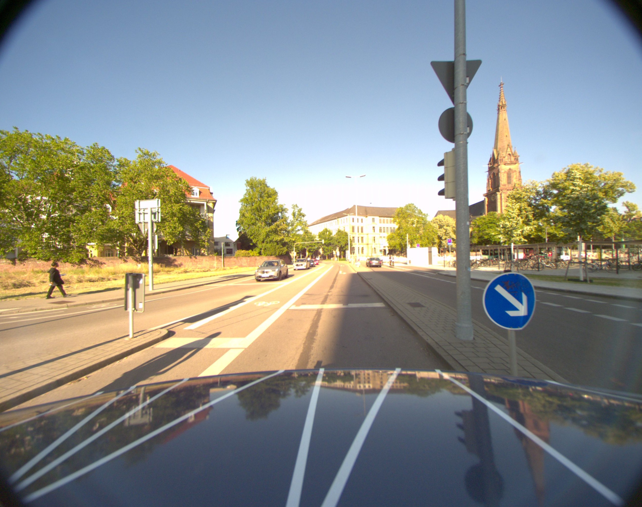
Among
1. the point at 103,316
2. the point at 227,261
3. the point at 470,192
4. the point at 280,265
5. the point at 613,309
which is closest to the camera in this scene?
the point at 470,192

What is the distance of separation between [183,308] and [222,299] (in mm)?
1858

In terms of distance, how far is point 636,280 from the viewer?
14.3 meters

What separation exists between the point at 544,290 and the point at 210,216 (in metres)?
55.7

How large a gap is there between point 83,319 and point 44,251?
1491 inches

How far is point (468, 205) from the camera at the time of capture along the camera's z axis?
343 centimetres

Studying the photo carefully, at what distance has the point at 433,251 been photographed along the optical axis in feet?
119

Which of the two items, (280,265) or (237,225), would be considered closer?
(280,265)

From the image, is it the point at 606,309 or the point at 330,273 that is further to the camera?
the point at 330,273

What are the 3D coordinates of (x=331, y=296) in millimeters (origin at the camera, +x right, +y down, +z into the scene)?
(393, 1737, 9715)

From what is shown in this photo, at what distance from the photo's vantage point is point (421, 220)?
253ft

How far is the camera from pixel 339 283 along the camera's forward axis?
46.5ft

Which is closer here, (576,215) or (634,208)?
(576,215)

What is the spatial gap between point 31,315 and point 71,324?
3290 mm

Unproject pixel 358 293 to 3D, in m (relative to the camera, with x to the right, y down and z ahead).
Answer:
(1.61, 1.67, 9.92)

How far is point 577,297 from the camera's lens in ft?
27.7

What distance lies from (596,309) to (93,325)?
1464 centimetres

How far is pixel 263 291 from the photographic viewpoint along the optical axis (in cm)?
1224

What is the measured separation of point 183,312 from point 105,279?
47.4 feet

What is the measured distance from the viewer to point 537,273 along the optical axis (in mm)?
20037

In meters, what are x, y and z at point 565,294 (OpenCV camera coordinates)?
(9.49, 1.49, 8.80)

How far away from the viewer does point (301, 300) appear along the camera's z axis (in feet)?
29.5

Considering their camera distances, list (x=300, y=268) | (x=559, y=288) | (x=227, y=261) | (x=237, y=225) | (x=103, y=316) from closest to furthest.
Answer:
(x=103, y=316)
(x=559, y=288)
(x=300, y=268)
(x=227, y=261)
(x=237, y=225)
